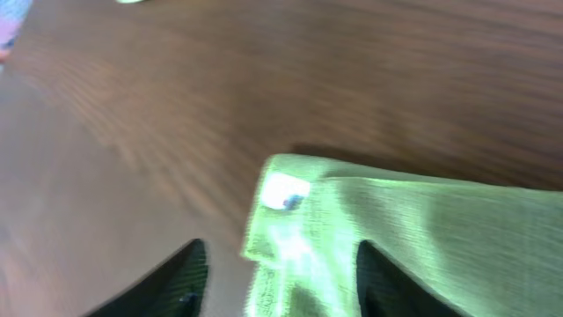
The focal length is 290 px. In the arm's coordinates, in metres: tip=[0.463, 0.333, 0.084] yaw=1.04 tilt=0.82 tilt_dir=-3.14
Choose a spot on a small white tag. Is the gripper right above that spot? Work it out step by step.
Small white tag: at (286, 188)
Spot straight below the gripper: (335, 251)
Error right in the image ≈ -0.029 m
Error up in the image ≈ 0.034 m
Image right, in the arm's axes = (cos(yaw), sin(yaw)) = (cos(1.04), sin(1.04)) = (0.506, 0.862)
Image up, in the arm's axes = (-sin(yaw), cos(yaw)) = (-0.862, 0.506)
Move = error right × image right + error up × image up = -0.029 × (0.506, 0.862) + 0.034 × (-0.862, 0.506) = (-0.044, -0.008) m
Target = tip + move = (0.463, 0.333) + (-0.044, -0.008) = (0.419, 0.325) m
Length of the move = √((-0.044)² + (-0.008)²) = 0.045 m
Lined up (within 0.02 m)? 0.045 ≥ 0.02, so no
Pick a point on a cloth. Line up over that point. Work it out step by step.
Cloth: at (468, 234)
Spot straight below the gripper: (335, 251)
Error right in the image ≈ 0.059 m
Error up in the image ≈ 0.009 m
Image right, in the arm's axes = (cos(yaw), sin(yaw)) = (cos(1.04), sin(1.04)) = (0.506, 0.862)
Image up, in the arm's axes = (-sin(yaw), cos(yaw)) = (-0.862, 0.506)
Move = error right × image right + error up × image up = 0.059 × (0.506, 0.862) + 0.009 × (-0.862, 0.506) = (0.022, 0.055) m
Target = tip + move = (0.463, 0.333) + (0.022, 0.055) = (0.485, 0.388) m
Length of the move = √(0.022² + 0.055²) = 0.059 m
Lined up already (within 0.02 m)? 0.059 ≥ 0.02, so no
